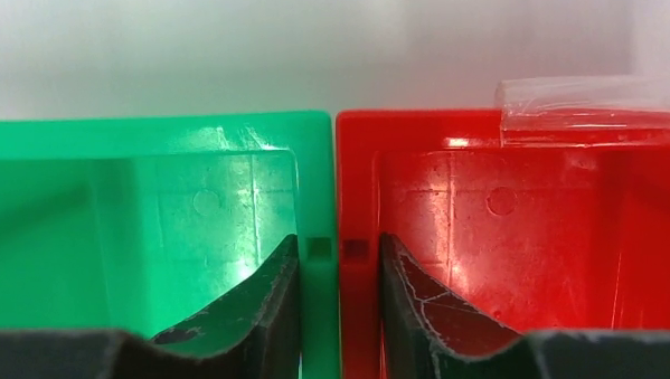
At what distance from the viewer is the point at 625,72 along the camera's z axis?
0.182m

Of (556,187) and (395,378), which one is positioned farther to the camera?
(556,187)

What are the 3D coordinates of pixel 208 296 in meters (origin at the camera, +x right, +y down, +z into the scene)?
(-0.055, 0.047, 0.214)

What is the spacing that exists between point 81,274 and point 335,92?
124mm

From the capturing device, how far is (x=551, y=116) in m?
0.113

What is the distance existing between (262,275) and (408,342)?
4.2 cm

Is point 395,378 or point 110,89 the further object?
point 110,89

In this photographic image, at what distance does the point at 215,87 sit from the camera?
7.73 inches

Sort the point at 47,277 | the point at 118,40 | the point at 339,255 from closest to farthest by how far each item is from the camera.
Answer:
the point at 339,255 → the point at 47,277 → the point at 118,40

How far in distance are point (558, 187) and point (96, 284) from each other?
7.62 inches

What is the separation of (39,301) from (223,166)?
81 millimetres

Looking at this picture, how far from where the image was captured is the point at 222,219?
20.6 centimetres

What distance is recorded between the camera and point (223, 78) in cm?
19.6

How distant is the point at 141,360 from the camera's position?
38 millimetres

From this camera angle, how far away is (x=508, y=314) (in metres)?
0.203

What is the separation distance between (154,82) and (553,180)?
165mm

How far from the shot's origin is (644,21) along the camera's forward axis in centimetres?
17.8

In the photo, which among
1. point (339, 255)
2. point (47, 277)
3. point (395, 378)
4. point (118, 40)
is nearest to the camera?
point (395, 378)

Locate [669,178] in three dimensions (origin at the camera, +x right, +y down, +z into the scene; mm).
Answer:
(109, -4, 154)

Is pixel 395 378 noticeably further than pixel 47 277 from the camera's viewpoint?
No

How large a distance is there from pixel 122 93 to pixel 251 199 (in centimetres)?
6.8

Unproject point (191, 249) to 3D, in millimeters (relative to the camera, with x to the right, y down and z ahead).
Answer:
(-61, 26, 209)

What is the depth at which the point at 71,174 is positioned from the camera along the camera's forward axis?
0.185 meters
